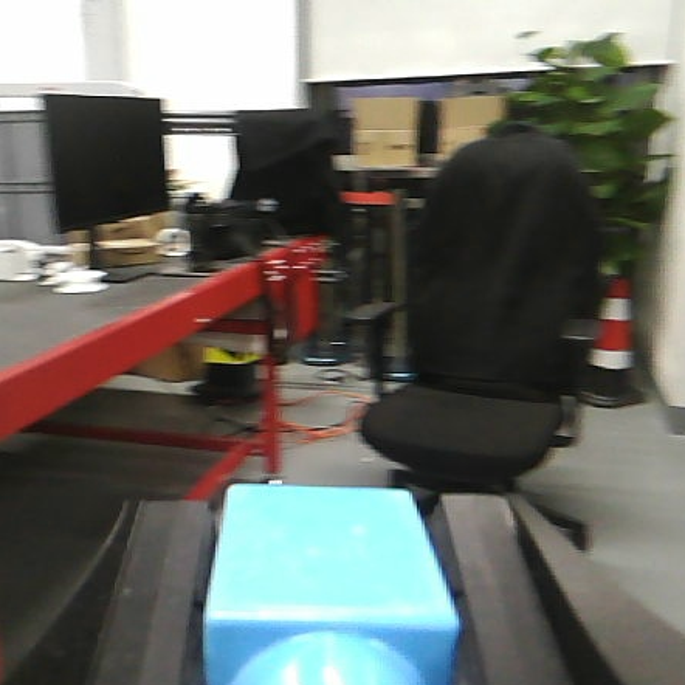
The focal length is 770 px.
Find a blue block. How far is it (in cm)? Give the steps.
Pixel: (329, 580)
Edge pixels: (203, 613), (459, 613)
Apparent size = 459 - 203 = 256 px
Actual size ≈ 2.8 cm
Distance from the camera = focal length * actual size / apparent size = 770 * 2.8 / 256 = 8.4 cm
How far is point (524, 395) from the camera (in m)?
2.08
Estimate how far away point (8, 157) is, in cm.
231.8
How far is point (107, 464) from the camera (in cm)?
257.3
